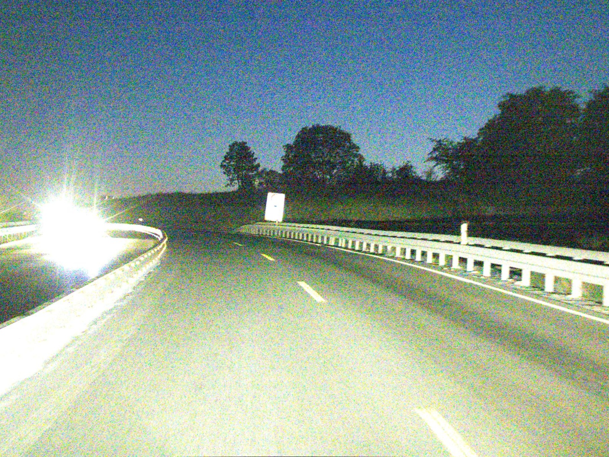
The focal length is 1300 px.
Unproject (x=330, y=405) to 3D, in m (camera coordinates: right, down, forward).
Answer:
(0.21, 1.39, 10.29)

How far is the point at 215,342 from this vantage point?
1496 cm

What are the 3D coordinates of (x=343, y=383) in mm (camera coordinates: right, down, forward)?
(346, 1366, 11590)

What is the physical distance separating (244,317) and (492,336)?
3640 mm

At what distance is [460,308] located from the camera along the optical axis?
68.9 ft

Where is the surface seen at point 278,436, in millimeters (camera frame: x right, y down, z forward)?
(-174, 1402, 8863)

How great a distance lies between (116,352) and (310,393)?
364cm

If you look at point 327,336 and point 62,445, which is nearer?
point 62,445

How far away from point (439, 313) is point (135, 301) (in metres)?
5.06

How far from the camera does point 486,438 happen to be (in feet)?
29.3

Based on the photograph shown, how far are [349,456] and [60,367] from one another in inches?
199

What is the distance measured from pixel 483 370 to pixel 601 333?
176 inches

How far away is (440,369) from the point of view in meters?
12.9

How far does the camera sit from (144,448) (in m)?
8.31

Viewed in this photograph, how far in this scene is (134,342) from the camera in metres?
14.9

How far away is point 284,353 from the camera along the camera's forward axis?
1409 cm

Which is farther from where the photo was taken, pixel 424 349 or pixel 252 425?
pixel 424 349

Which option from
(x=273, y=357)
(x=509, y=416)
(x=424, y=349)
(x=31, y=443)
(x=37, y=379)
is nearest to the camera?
(x=31, y=443)

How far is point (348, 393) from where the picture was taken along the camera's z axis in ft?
35.9

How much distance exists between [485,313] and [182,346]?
701 cm

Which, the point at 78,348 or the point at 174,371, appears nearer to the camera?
the point at 174,371

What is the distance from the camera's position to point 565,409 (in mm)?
10385

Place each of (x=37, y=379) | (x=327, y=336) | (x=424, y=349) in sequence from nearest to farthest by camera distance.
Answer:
(x=37, y=379) < (x=424, y=349) < (x=327, y=336)
